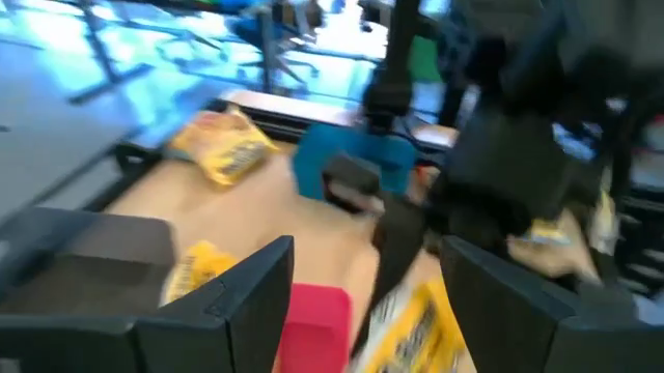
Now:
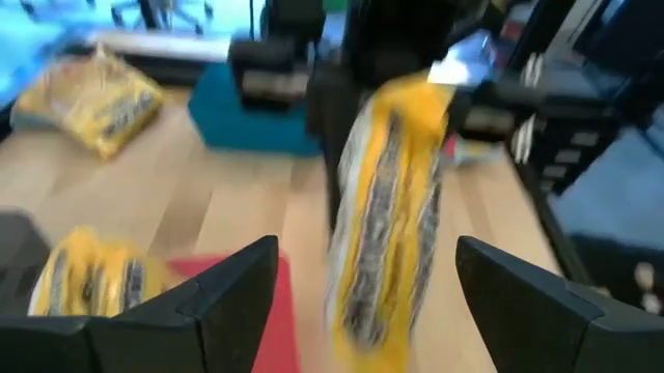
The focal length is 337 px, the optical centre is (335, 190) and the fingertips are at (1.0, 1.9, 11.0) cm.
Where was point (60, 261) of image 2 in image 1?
[188, 264]
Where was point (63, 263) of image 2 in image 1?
[189, 266]
